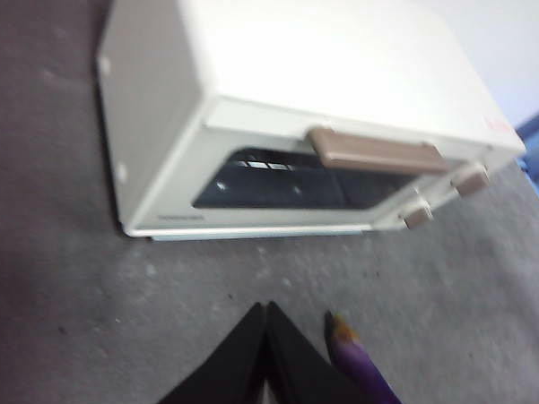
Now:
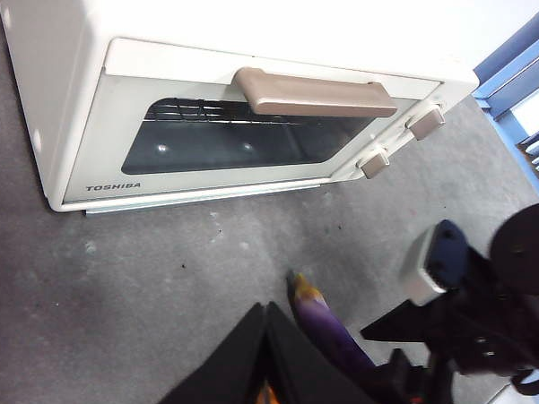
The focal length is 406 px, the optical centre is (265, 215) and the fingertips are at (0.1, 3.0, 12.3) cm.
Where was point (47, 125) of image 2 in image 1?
[135, 161]
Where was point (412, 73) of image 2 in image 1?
[463, 137]
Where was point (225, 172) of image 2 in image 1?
[275, 212]
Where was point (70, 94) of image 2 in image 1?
[168, 139]
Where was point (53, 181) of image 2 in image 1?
[132, 209]
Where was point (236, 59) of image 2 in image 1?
[311, 119]
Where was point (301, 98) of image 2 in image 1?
[364, 155]
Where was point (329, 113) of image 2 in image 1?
[385, 168]
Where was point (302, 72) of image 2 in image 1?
[366, 132]
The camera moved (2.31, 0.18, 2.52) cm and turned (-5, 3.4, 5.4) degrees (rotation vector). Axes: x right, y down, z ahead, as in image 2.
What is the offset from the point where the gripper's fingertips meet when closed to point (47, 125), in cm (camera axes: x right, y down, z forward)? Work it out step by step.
In image 1: (135, 161)
Lens distortion: small
Corrected for the turn = (135, 161) rotated by (5, -3.4, -5.4) degrees = (99, 137)
Disparity in x = 99 − 47 = 52 px
Pixels from centre = 99 − 265 = -166 px
Depth = (focal length × move right − pixels from centre × move ahead) ÷ disparity = (406 × 2.31 − (-166) × 2.52) ÷ 52 = (937.86 − (-418.32)) ÷ 52 = 1356.18 ÷ 52 = 26.1 cm
Right of the camera = (x − centre x) × depth ÷ focal length = (47 − 265) × 26.1 ÷ 406 = -14.0 cm
Down from the camera = (y − centre y) × depth ÷ focal length = (125 − 215) × 26.1 ÷ 406 = -5.8 cm
From the fingertips = (right, down, depth) − fingertips = (-14.0, -5.8, 26.1) − (0.1, 3.0, 12.3) = (-14.1, -8.8, 13.8) cm
Would the fingertips close on that exact spot? no
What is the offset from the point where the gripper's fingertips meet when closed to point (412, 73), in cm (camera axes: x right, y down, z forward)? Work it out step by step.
In image 1: (463, 137)
Lens distortion: small
Corrected for the turn = (463, 137) rotated by (5, -3.4, -5.4) degrees = (428, 85)
Disparity in x = 428 − 412 = 16 px
Pixels from centre = 428 − 265 = 163 px
Depth = (focal length × move right − pixels from centre × move ahead) ÷ disparity = (406 × 2.31 − 163 × 2.52) ÷ 16 = (937.86 − 410.76) ÷ 16 = 527.1 ÷ 16 = 32.9 cm
Right of the camera ≈ 11.7 cm
Down from the camera ≈ -11.5 cm
From the fingertips = (right, down, depth) − fingertips = (11.7, -11.5, 32.9) − (0.1, 3.0, 12.3) = (11.6, -14.5, 20.6) cm
Would the fingertips close on that exact spot? no
